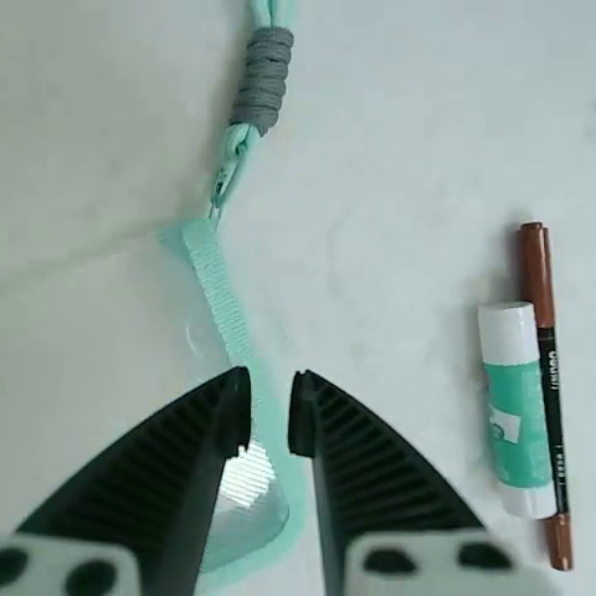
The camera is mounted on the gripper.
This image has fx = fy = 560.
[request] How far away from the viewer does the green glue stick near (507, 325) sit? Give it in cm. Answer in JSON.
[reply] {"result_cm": 21.4}
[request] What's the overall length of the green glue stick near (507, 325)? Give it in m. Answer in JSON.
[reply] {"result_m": 0.085}
